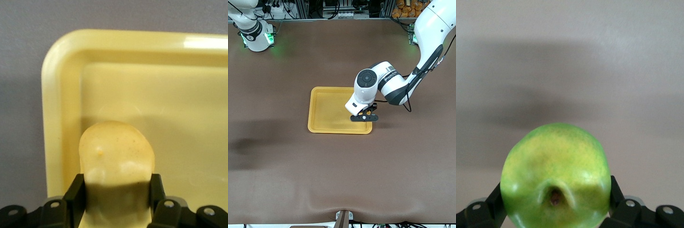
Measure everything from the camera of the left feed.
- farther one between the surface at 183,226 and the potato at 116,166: The potato at 116,166.
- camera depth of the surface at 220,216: 10.1 centimeters.
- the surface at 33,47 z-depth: 20.4 centimeters.
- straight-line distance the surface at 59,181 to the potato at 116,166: 8.9 centimeters.
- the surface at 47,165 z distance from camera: 20.7 centimeters.
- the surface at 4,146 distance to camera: 22.7 centimeters.
